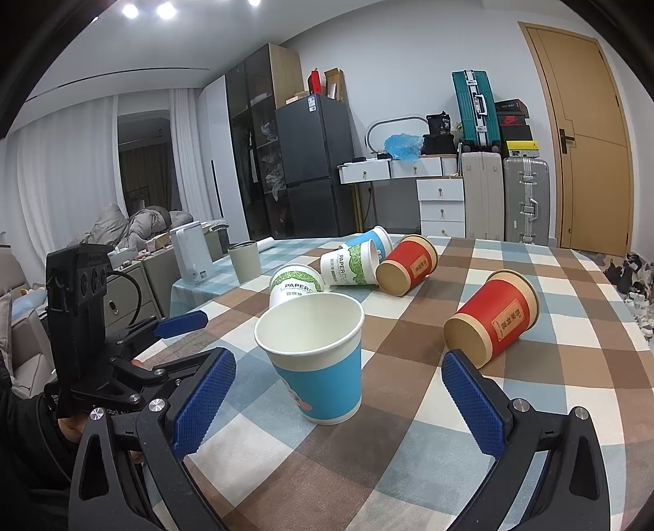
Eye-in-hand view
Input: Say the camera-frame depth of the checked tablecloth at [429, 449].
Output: Roughly 14.1cm.
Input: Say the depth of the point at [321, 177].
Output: Roughly 259.0cm.
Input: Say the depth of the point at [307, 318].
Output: Roughly 19.4cm.
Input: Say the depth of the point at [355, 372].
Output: Roughly 16.5cm.
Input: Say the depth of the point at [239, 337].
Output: Roughly 33.2cm.
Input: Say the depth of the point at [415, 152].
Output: Roughly 203.9cm.
